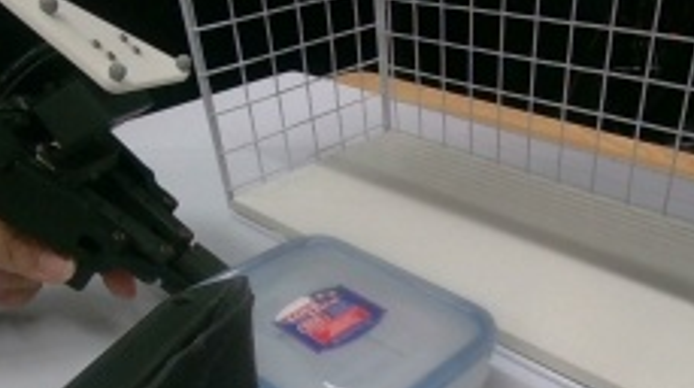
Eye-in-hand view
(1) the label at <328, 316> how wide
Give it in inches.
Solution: Approx. 1.4 in
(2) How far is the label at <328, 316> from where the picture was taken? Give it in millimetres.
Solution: Approx. 268 mm
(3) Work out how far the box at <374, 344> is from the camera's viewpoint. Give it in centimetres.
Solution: Approx. 25.3 cm
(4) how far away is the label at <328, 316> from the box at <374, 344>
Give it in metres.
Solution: Approx. 0.027 m
